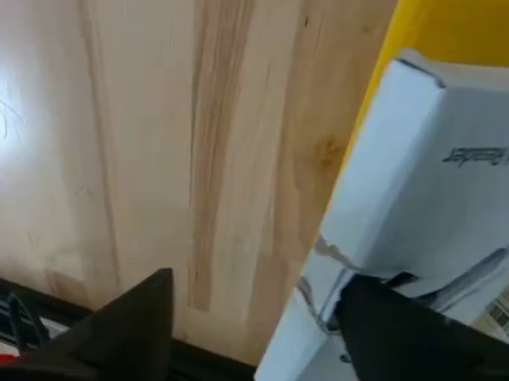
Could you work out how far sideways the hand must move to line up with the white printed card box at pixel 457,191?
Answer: Right 1.7 inches.
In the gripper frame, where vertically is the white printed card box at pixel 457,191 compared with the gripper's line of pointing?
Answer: Up 1.3 inches.
